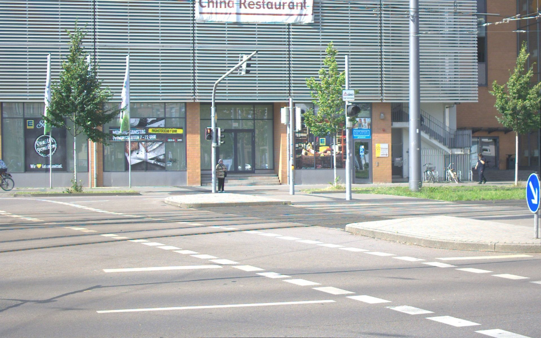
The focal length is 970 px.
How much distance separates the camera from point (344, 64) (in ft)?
151

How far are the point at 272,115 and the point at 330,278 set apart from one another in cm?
4565

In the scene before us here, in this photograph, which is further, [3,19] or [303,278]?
[3,19]

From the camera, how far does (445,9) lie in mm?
57693

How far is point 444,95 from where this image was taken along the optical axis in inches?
2190

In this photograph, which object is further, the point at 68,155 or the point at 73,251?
the point at 68,155

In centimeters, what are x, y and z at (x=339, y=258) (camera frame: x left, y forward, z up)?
(-96, 1319, -126)

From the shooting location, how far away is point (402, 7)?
2170 inches

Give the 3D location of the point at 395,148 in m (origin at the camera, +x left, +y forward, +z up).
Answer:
(-7.33, 55.65, 1.00)

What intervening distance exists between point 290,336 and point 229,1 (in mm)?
46820

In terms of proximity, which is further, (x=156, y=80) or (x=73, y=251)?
(x=156, y=80)

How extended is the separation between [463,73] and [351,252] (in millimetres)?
43428

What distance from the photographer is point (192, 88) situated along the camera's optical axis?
5302cm

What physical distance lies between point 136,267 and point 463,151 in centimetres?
4672

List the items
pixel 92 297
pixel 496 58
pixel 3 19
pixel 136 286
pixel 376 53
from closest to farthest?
pixel 92 297 < pixel 136 286 < pixel 3 19 < pixel 376 53 < pixel 496 58

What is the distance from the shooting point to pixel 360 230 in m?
17.5

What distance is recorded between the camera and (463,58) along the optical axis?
55.6 metres

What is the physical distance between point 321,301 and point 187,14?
44.7m

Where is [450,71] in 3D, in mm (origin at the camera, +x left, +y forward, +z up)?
(-10496, 55632, 5402)

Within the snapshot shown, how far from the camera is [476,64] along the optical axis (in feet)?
183

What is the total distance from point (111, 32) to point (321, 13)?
1167 centimetres

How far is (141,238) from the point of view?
16.3m

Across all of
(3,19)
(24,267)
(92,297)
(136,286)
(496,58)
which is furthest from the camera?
(496,58)
